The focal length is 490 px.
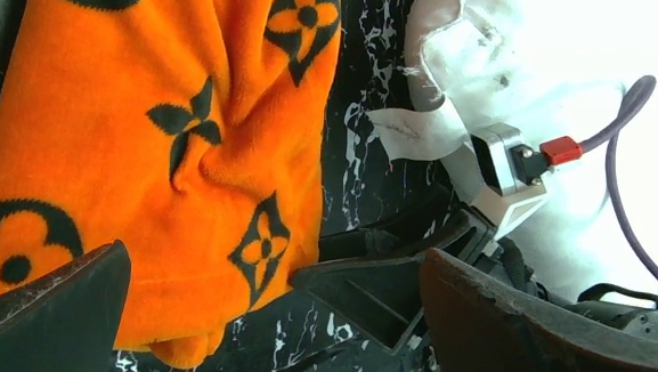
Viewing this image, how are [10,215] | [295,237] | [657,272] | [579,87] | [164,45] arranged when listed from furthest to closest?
[657,272]
[579,87]
[295,237]
[164,45]
[10,215]

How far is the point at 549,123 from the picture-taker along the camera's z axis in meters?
0.372

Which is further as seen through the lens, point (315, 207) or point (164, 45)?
point (315, 207)

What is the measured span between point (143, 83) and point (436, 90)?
0.621ft

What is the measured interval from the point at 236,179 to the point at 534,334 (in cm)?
19.9

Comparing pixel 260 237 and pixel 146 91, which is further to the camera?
pixel 260 237

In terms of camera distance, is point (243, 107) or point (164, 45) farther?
point (243, 107)

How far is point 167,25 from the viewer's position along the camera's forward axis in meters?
0.212

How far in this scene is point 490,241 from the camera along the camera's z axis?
0.303 m

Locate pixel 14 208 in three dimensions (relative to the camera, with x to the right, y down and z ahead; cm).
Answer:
(-12.7, 0.9, 18.6)

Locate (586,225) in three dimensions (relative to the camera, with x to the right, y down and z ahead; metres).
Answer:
(0.220, 0.034, 0.446)

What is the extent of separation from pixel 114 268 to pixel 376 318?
0.222 m

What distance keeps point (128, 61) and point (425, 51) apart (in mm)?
185

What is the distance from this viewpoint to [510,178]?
0.318 meters

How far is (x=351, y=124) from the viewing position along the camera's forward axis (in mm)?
404

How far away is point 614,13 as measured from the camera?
36.0 centimetres

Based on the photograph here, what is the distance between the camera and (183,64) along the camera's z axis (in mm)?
224

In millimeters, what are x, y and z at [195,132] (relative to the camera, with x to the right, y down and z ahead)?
(-68, -27, 245)

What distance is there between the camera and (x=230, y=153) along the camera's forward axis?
0.858 ft

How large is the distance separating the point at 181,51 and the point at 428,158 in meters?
0.211

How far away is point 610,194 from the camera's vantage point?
0.433 m

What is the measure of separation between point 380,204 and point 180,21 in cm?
28.3

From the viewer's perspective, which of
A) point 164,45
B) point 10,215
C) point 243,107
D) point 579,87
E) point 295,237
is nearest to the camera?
point 10,215
